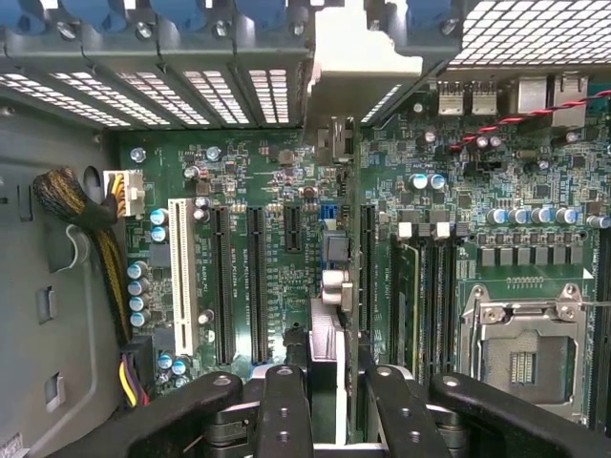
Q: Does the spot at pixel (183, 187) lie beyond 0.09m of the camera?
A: yes
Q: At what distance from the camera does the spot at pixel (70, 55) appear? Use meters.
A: 0.10
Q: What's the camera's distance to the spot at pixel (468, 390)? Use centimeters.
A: 10
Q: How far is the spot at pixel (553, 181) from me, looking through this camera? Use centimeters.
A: 21
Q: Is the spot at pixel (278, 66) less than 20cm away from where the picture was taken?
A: yes
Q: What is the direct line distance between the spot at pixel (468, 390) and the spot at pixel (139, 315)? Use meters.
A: 0.17
